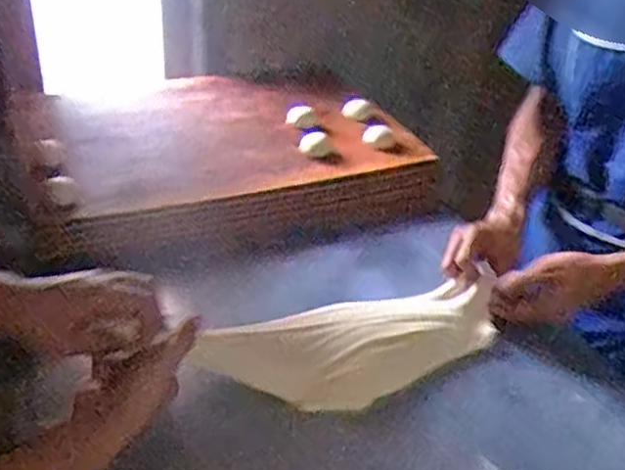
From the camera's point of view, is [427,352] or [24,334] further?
[427,352]

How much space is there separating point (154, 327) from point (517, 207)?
0.528 m

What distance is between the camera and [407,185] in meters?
1.168

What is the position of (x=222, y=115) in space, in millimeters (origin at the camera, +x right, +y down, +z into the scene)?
(-163, -217, 1242)

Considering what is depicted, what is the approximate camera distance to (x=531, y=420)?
2.413 feet

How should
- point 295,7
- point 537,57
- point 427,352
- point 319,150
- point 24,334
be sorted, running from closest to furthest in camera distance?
1. point 24,334
2. point 427,352
3. point 537,57
4. point 319,150
5. point 295,7

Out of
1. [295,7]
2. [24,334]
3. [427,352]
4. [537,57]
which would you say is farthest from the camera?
[295,7]

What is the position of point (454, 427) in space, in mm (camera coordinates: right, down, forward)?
(148, 201, 716)

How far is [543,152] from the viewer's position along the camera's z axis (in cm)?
102.6

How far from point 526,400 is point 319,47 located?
90.8 cm

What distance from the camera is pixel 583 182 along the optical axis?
988 mm

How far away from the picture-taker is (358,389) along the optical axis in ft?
2.435

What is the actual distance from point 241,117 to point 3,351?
75.0 cm

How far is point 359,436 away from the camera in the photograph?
27.20 inches

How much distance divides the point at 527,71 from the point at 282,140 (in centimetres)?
45.6

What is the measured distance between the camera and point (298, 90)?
1390 millimetres

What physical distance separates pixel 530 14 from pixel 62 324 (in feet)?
2.758

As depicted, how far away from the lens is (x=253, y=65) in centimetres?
131.8

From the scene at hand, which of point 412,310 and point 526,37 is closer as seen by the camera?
point 412,310

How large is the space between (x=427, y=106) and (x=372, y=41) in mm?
210

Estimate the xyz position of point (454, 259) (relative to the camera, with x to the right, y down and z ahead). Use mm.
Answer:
(182, 32, 879)

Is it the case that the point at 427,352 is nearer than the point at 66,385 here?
No

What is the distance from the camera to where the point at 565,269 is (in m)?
0.825
